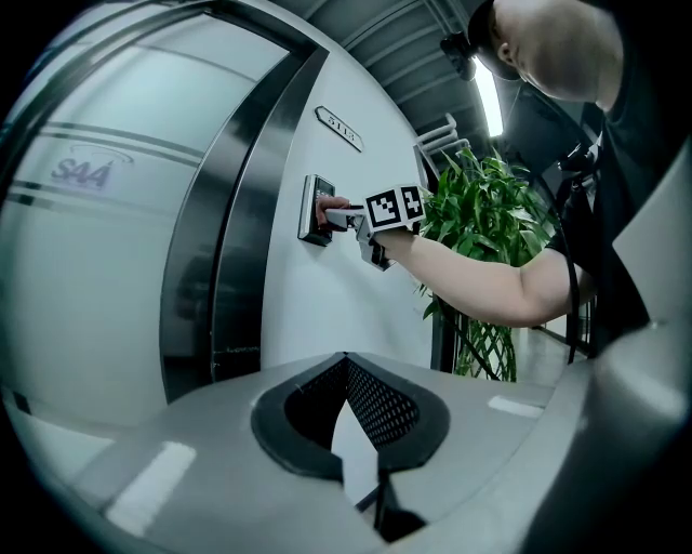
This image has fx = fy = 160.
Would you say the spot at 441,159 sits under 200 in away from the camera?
Yep
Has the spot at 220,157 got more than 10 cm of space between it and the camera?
Yep
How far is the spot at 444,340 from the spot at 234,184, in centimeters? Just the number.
164.8
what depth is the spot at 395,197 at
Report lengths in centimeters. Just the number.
22.8
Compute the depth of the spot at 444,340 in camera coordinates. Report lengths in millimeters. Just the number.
1248
